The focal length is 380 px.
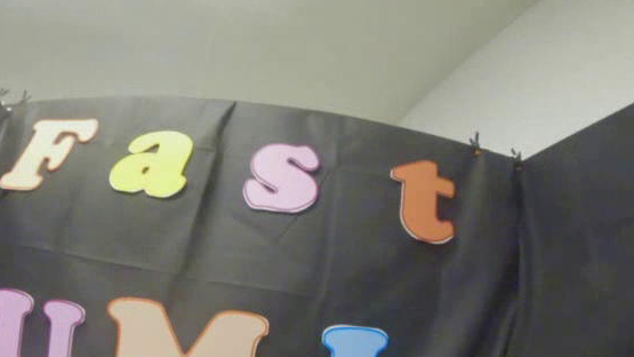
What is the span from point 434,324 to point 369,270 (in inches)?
9.34

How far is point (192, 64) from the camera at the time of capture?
2.247m

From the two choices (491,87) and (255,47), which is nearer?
(491,87)

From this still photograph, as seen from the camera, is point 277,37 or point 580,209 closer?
point 580,209

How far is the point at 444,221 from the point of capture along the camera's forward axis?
3.266 ft

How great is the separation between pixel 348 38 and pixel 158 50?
116.9 centimetres

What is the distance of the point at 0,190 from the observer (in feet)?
2.633

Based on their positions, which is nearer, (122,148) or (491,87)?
(122,148)

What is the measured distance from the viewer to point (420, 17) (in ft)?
6.502

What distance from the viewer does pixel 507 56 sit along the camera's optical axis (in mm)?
1722

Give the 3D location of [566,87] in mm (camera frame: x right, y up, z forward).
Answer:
(1008, 519, 1217)

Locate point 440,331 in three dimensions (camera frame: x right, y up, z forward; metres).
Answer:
(0.325, -0.418, 0.814)

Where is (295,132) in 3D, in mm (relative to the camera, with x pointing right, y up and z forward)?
(-62, 160, 1094)

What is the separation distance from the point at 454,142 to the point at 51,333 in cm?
134.3

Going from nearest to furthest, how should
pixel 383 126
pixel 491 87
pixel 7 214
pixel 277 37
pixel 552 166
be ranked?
pixel 7 214, pixel 552 166, pixel 383 126, pixel 491 87, pixel 277 37

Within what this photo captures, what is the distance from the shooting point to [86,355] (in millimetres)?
606

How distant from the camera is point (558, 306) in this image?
71.0cm

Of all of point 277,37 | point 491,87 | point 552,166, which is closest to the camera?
point 552,166

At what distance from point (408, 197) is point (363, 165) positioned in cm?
16.5

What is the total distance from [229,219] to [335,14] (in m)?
1.717

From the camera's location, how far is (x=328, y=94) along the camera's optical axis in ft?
8.388

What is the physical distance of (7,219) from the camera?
757 millimetres

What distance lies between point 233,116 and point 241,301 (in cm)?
63.5
